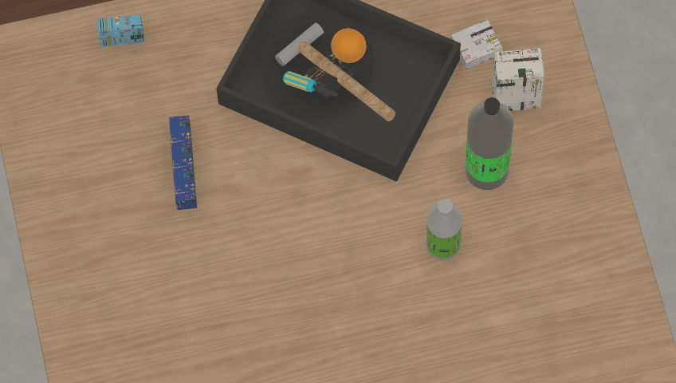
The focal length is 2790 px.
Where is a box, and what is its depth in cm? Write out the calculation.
Location: (182, 162)
Endpoints: (179, 116), (186, 208)
Size in the image = √((186 - 179)² + (208 - 116)²) = 92 px
Real size ≈ 19.1 cm
Distance = focal length · real size / size in the image = 2790 · 19.1 / 92 = 579.2 cm
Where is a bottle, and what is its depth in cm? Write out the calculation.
Location: (489, 144)
Endpoints: (466, 141), (511, 145)
Size in the image = √((511 - 466)² + (145 - 141)²) = 45 px
Real size ≈ 8.8 cm
Distance = focal length · real size / size in the image = 2790 · 8.8 / 45 = 545.6 cm
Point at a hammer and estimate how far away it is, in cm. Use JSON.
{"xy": [332, 69], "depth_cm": 560.6}
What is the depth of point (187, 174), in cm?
554.4
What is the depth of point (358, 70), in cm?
566.2
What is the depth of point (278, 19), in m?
5.723
